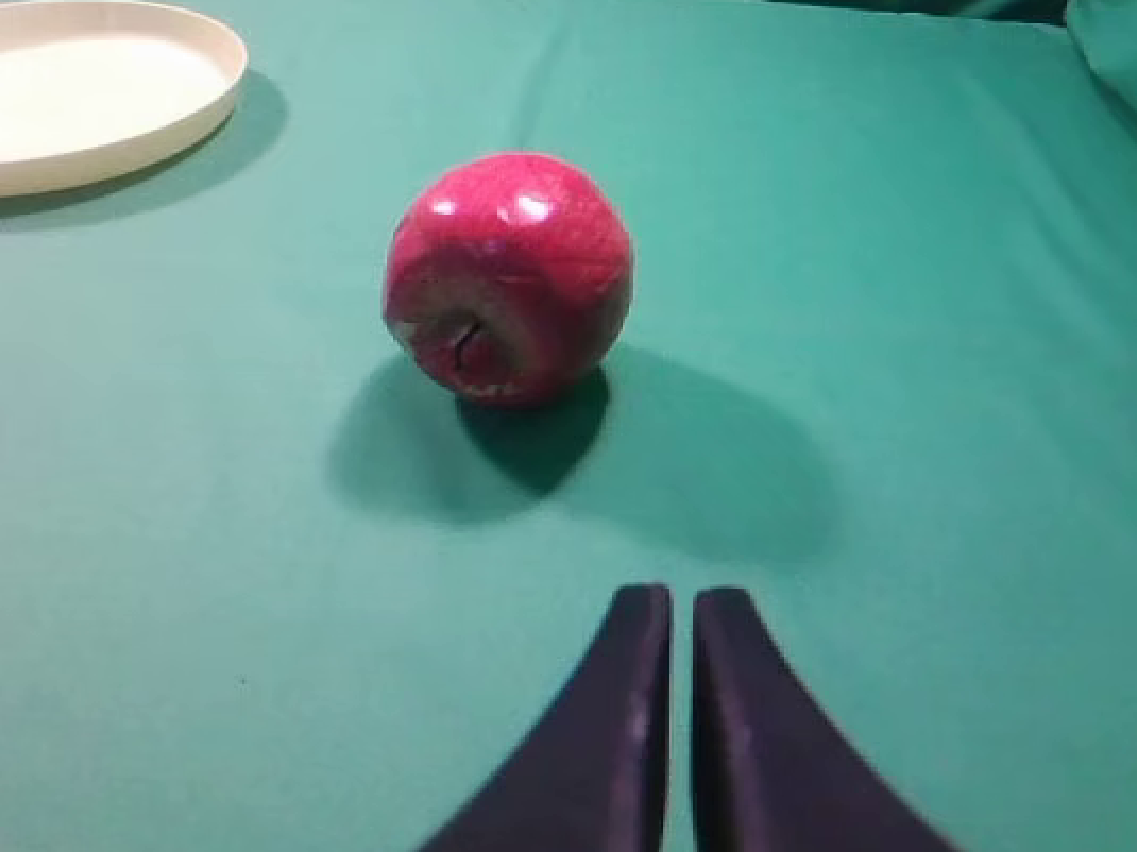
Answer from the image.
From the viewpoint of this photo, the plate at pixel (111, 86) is 511 millimetres away.
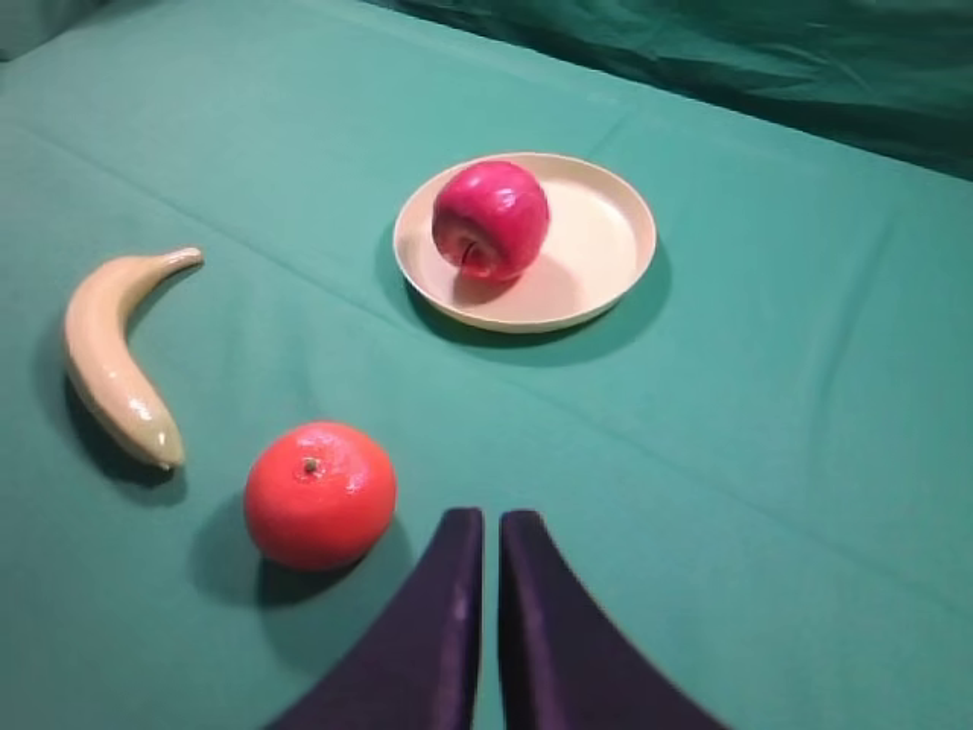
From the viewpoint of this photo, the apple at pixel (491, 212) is 467 millimetres away.
